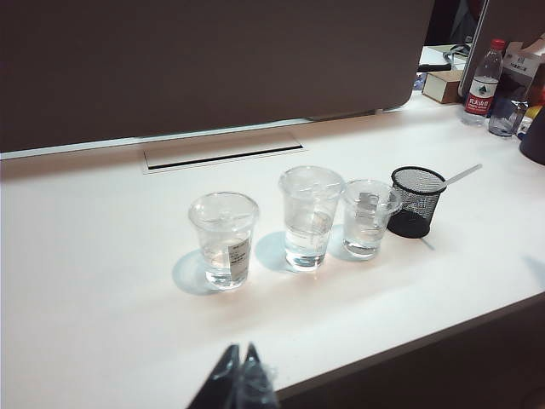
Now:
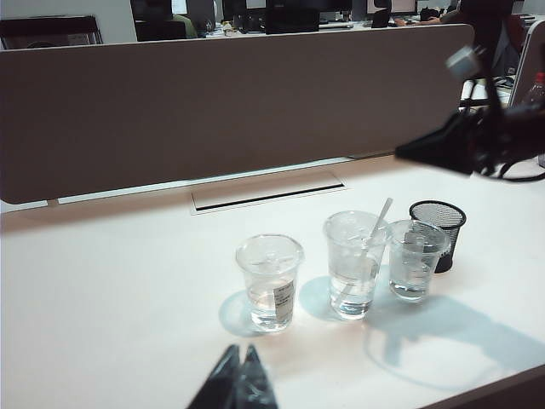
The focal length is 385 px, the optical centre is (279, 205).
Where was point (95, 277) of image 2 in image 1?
[38, 237]
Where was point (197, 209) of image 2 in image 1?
[149, 168]
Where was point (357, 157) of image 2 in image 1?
[316, 119]
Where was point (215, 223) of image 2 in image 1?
[169, 183]
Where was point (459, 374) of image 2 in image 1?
[405, 325]
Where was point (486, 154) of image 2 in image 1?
moved
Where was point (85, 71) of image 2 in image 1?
[21, 12]
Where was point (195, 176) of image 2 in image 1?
[146, 134]
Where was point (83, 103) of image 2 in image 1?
[19, 48]
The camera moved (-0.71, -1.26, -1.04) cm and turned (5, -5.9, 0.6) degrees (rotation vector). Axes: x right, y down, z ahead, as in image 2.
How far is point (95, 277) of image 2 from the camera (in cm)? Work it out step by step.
Same point in image 1: (38, 237)
Lens distortion: small
With the camera's turn undone = (38, 237) rotated by (-5, 5.9, -0.6) degrees = (88, 271)
Shift in x = 88 − 95 = -7 px, too small to triangulate
Estimated depth ≈ 69.5 cm
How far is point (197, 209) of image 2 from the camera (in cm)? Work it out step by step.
Same point in image 1: (149, 168)
Lens distortion: small
With the camera's turn undone = (149, 168) rotated by (-5, 5.9, -0.6) degrees = (192, 203)
Shift in y = 203 − 209 = -6 px, too small to triangulate
Estimated depth ≈ 90.1 cm
